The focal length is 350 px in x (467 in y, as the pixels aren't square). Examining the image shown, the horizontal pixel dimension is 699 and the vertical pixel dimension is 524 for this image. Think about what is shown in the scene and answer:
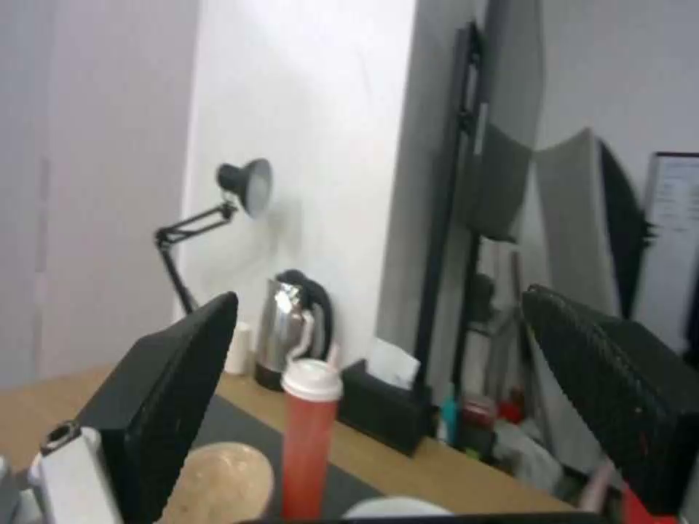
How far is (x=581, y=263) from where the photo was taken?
5.163 ft

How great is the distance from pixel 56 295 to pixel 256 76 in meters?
0.836

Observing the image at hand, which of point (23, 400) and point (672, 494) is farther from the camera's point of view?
point (23, 400)

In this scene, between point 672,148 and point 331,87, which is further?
point 672,148

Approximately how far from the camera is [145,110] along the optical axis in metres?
1.205

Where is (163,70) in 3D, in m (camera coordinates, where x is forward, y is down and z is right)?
(1.219, -0.507, -0.653)

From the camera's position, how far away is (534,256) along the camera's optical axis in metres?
2.740

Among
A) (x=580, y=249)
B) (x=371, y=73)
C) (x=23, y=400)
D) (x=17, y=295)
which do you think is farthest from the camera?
(x=580, y=249)

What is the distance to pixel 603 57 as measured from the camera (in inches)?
98.61

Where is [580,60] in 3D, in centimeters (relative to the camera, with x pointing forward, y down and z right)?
(257.6, -113.4, 169.1)

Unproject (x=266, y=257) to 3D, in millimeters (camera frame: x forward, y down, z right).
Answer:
(1135, -18, -270)

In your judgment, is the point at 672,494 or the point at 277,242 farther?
the point at 277,242

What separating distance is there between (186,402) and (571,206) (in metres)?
1.808

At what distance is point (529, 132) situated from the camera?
1344 millimetres

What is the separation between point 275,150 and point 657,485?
3.656 ft

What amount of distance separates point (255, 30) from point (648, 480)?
4.178 feet

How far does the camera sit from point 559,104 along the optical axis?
2646 millimetres

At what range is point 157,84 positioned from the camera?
1215 mm

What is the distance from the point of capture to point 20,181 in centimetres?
102.9

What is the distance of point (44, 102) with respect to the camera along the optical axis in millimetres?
1035

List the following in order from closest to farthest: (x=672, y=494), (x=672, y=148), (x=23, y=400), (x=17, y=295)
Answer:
(x=672, y=494) → (x=23, y=400) → (x=17, y=295) → (x=672, y=148)

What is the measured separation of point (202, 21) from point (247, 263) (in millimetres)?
688

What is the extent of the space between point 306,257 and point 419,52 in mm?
526
